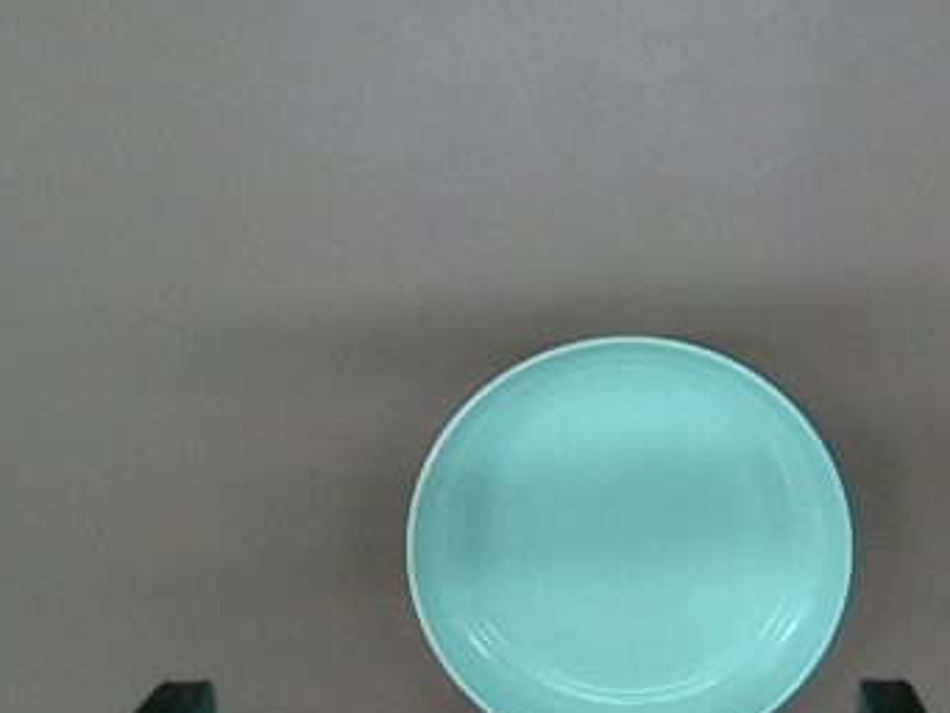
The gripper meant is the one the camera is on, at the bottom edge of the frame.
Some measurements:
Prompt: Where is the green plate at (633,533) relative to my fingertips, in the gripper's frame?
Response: Right by 0.9 inches, then down by 3.0 inches, then forward by 12.9 inches.

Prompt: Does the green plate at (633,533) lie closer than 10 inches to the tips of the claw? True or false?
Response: False.

